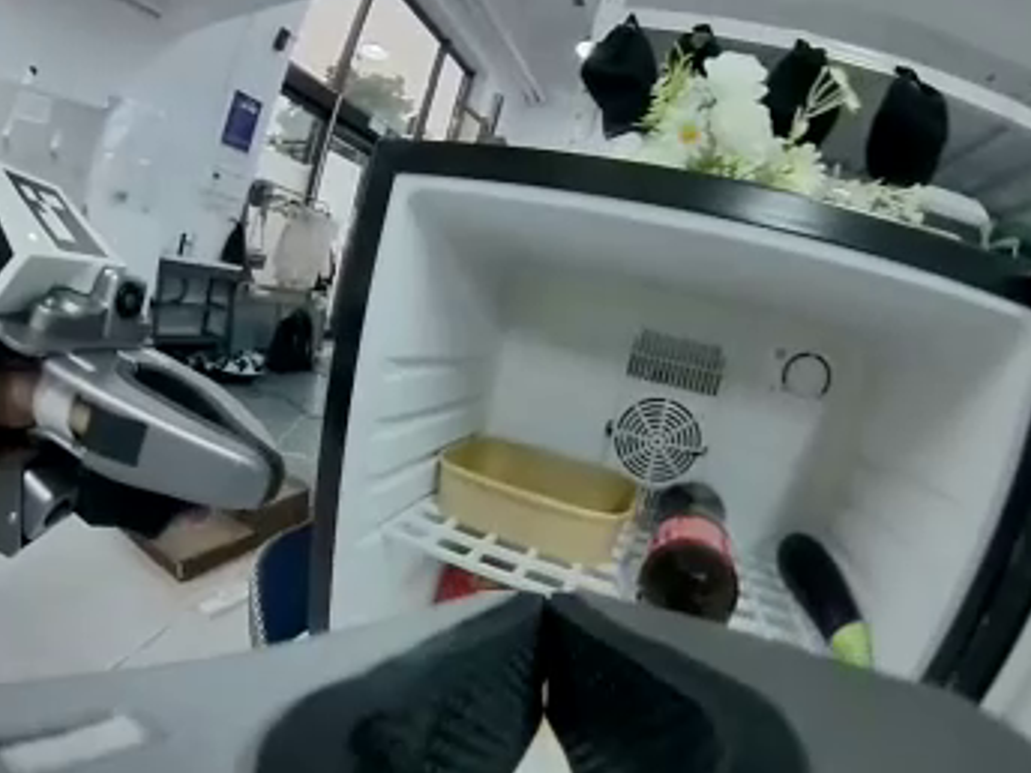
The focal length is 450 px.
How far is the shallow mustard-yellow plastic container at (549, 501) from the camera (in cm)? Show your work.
Physical span ≈ 14.4 cm
Edge pixels: (440, 466), (619, 526)
Span in pixels = √((619 - 440)² + (526 - 466)²) = 189 px
Depth = focal length × physical span / span in pixels = 450 × 14.4 / 189 = 34.3 cm
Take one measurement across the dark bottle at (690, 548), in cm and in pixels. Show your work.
Physical span ≈ 4.8 cm
Edge pixels: (653, 539), (732, 558)
Span in pixels = √((732 - 653)² + (558 - 539)²) = 81 px
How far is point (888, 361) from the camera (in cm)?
31.7
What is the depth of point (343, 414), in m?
0.269
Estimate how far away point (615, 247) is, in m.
0.289
